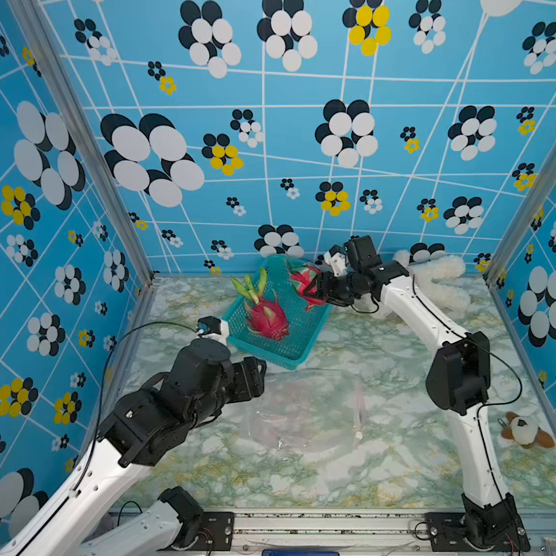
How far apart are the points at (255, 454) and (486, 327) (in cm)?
77.7
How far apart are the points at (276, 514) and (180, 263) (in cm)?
83.3
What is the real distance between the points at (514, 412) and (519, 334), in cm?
30.9
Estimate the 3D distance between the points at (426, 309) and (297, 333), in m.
0.482
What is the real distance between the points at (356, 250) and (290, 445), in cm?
47.8
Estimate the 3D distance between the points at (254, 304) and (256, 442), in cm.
37.4
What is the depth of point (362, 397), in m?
0.947
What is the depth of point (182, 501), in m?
0.669
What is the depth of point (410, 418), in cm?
91.2
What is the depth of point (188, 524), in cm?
65.5
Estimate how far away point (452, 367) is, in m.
0.580
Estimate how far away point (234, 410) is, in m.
0.919
